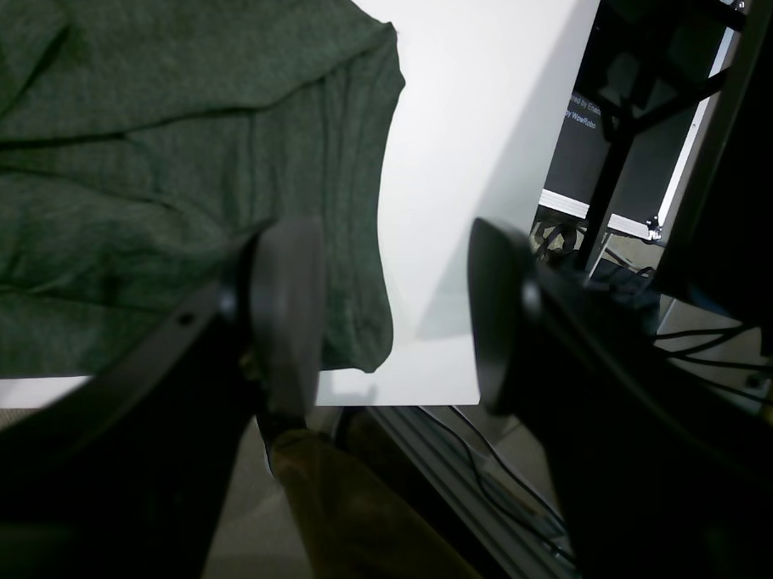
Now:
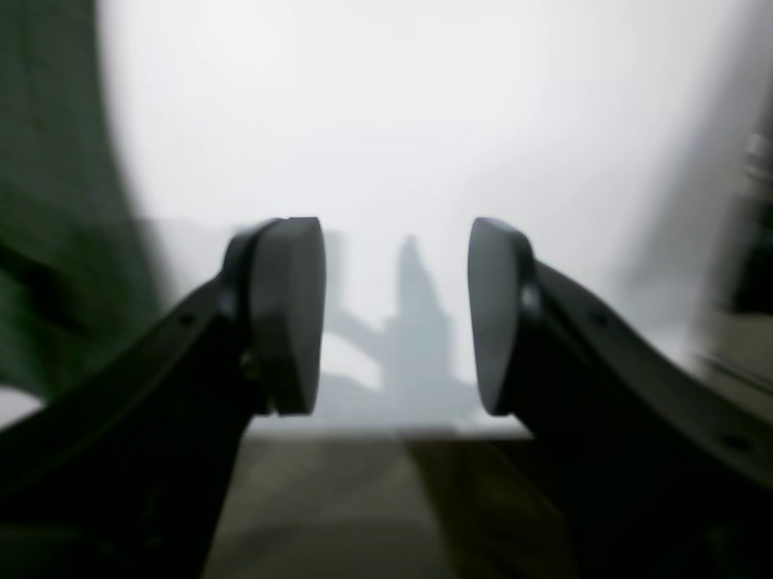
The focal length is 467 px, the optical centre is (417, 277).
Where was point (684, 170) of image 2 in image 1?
[481, 206]
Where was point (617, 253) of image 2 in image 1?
[435, 263]
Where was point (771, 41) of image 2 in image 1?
[536, 123]
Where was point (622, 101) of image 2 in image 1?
[434, 153]
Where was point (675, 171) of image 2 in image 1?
[475, 206]
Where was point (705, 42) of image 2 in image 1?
[491, 119]
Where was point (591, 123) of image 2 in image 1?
[412, 166]
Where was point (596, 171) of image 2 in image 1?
[417, 202]
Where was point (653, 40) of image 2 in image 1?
[455, 114]
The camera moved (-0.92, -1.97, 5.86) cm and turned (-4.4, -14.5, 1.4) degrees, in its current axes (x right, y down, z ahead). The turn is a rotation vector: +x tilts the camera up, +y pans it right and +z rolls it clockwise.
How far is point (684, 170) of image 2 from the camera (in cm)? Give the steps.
In image 1: (481, 206)
Lens distortion: small
Corrected for the turn = (481, 206) rotated by (4.4, 14.5, -1.4) degrees = (608, 159)
Parallax in x = 608 - 684 = -76 px
Pixels from centre = 608 - 417 = 191 px
Depth = (focal length * move right - pixels from centre * move ahead) / parallax = (467 * (-0.92) - 191 * 5.86) / (-76) = (-429.64 - 1119.26) / (-76) = -1548.9 / (-76) = 20.4 cm
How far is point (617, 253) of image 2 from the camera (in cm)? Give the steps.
In image 1: (435, 263)
Lens distortion: small
Corrected for the turn = (435, 263) rotated by (4.4, 14.5, -1.4) degrees = (557, 223)
Parallax in x = 557 - 617 = -60 px
Pixels from centre = 557 - 417 = 140 px
Depth = (focal length * move right - pixels from centre * move ahead) / parallax = (467 * (-0.92) - 140 * 5.86) / (-60) = (-429.64 - 820.4) / (-60) = -1250.04 / (-60) = 20.8 cm
